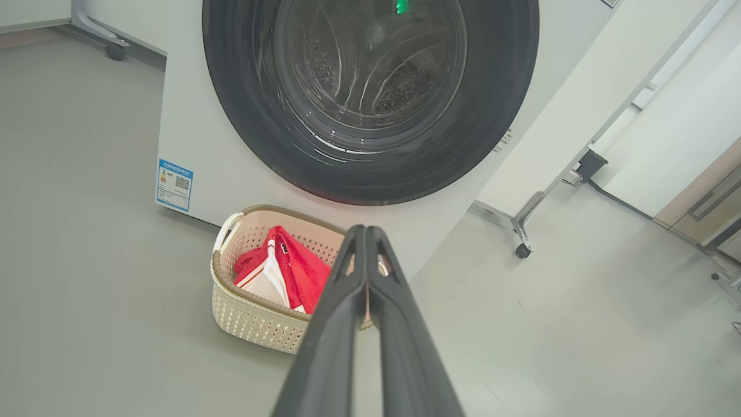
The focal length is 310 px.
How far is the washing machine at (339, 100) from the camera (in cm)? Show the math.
Real span ≈ 61.8 cm
Endpoints: (165, 83), (533, 119)
Span in the image = sqrt((533 - 165)^2 + (119 - 83)^2) = 370 px
Distance from the camera = focal length * real span / span in the image = 310 * 61.8 / 370 = 51.8 cm
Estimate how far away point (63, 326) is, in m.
0.383
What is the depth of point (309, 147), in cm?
53.2
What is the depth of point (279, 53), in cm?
49.2
